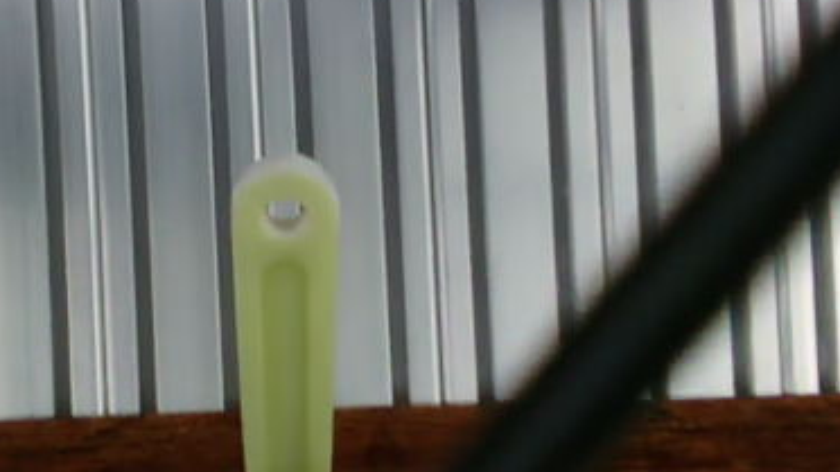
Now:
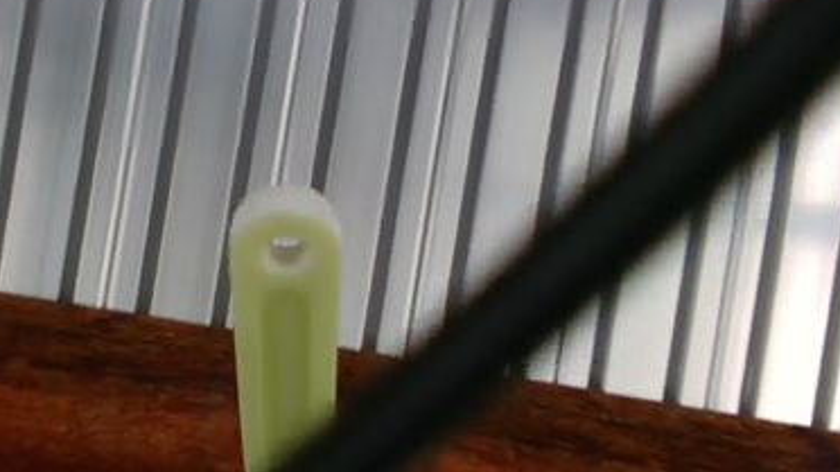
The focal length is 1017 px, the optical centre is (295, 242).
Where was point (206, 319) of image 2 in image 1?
[219, 404]
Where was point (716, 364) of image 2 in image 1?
[786, 346]
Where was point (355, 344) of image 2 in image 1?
[385, 402]
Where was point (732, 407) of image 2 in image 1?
[812, 386]
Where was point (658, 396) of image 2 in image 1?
[729, 391]
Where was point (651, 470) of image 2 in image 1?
out of view
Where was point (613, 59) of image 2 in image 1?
[602, 34]
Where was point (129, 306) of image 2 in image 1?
[133, 407]
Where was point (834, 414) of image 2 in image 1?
out of view
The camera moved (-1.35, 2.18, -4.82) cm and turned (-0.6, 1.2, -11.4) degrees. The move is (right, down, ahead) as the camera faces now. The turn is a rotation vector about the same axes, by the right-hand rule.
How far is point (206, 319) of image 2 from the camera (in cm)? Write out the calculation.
Same point in image 1: (219, 404)
Lens distortion: small
Without the rotation = (219, 404) rotated by (0.6, -1.2, 11.4) degrees = (168, 373)
Parallax in y = 373 − 319 = 54 px
Pixels from centre = 373 − 242 = 131 px
Depth = (focal length × move down − pixels from centre × move ahead) / parallax = (1017 × 2.18 − 131 × (-4.82)) / 54 = (2217.06 − (-631.42)) / 54 = 2848.48 / 54 = 52.7 cm
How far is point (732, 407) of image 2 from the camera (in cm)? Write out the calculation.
Same point in image 1: (812, 386)
Lens distortion: small
Without the rotation = (812, 386) rotated by (0.6, -1.2, 11.4) degrees = (748, 470)
Parallax in y = 470 − 407 = 63 px
Pixels from centre = 470 − 242 = 228 px
Depth = (focal length × move down − pixels from centre × move ahead) / parallax = (1017 × 2.18 − 228 × (-4.82)) / 63 = (2217.06 − (-1098.96)) / 63 = 3316.02 / 63 = 52.6 cm
